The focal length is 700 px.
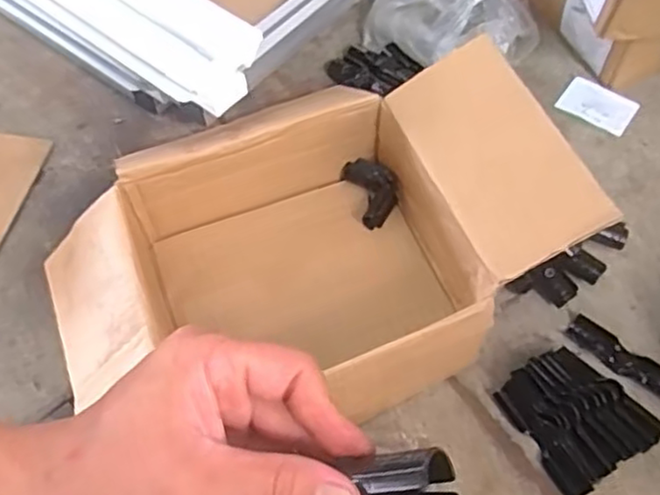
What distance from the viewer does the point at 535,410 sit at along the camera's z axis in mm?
721

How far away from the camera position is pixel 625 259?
843mm

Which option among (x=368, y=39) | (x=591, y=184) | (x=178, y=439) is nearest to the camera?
(x=178, y=439)

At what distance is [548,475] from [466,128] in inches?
14.52

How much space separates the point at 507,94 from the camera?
0.719m

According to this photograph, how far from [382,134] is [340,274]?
17.2cm

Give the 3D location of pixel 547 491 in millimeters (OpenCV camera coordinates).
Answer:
(220, 247, 703)

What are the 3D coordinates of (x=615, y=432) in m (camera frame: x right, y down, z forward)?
(0.296, 0.192, 0.719)

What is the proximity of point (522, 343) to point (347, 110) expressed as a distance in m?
0.329

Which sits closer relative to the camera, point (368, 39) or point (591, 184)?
point (591, 184)

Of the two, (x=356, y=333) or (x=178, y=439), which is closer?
(x=178, y=439)

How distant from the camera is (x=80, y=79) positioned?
3.306 ft

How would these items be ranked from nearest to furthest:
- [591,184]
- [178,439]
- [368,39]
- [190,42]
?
[178,439], [591,184], [190,42], [368,39]

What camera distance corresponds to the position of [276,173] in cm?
83.5

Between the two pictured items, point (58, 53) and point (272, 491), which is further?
point (58, 53)

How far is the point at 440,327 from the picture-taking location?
65.2 centimetres

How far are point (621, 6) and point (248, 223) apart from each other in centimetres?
51.0

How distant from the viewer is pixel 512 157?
2.320 ft

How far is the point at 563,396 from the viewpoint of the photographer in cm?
71.5

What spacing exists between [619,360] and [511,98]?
31.5 centimetres

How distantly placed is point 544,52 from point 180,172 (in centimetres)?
58.7

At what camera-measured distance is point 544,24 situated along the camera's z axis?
3.494 feet

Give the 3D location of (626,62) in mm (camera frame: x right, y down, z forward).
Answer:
(403, -252, 946)
